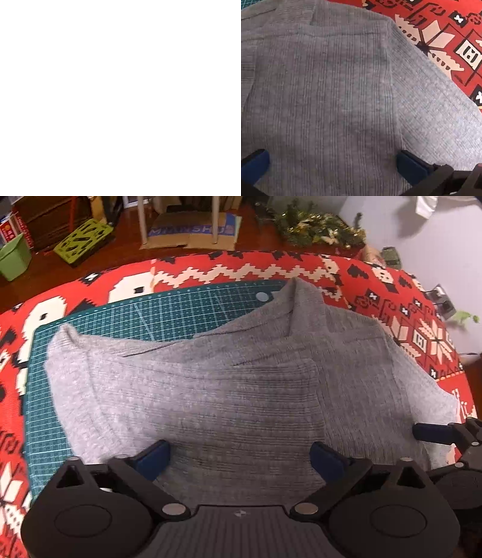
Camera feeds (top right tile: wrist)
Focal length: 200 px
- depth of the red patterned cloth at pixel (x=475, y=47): 21.0 centimeters
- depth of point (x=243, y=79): 14.5 centimeters
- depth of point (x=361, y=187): 14.1 centimeters
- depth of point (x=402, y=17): 20.7 centimeters
